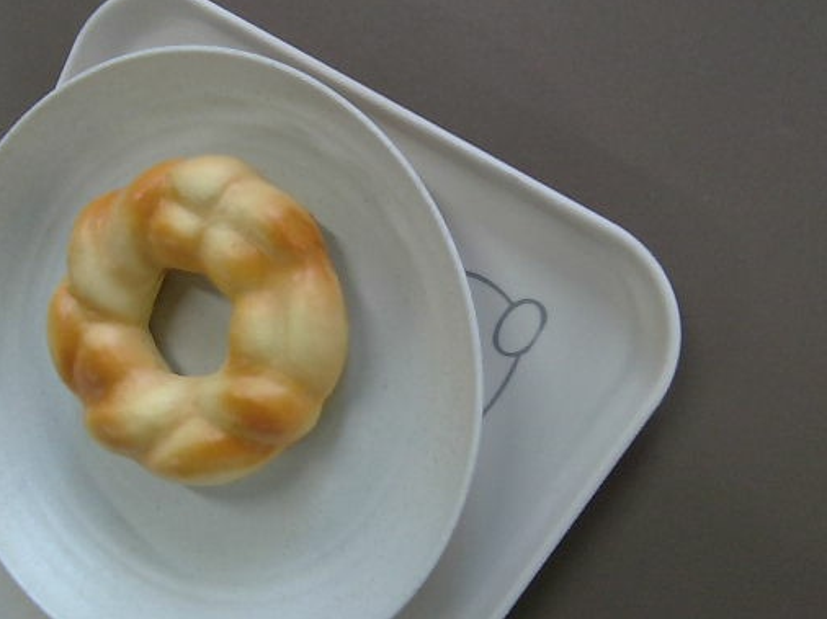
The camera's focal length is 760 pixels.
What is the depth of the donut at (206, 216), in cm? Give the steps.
Physical size ≈ 9.8 cm
Edge pixels: (128, 186), (271, 458)
Size in pixels = √((271 − 128)² + (458 − 186)²) = 307 px
Depth = focal length × physical size ÷ size in pixels = 760 × 9.8 ÷ 307 = 24.3 cm
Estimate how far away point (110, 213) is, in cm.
24.8
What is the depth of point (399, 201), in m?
0.23
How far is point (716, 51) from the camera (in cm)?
19.9
